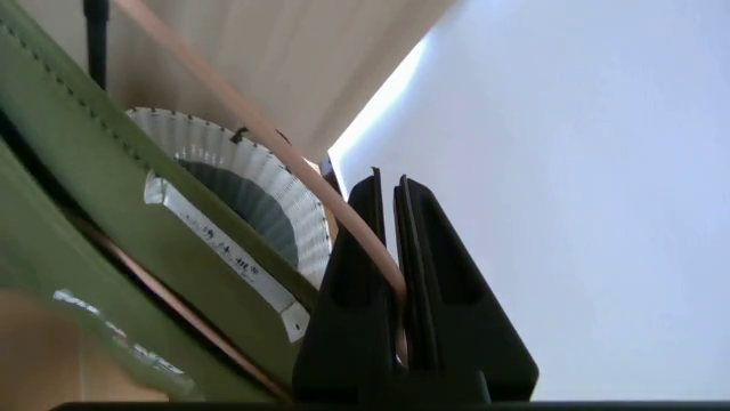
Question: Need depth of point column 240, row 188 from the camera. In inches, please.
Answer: 34.1 in.

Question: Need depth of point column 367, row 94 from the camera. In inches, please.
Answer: 47.5 in.

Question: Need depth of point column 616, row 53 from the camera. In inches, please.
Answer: 26.7 in.

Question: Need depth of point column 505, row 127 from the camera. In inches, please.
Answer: 33.5 in.

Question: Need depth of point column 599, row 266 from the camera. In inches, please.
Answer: 27.8 in.

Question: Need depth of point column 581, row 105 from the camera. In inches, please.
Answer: 28.6 in.

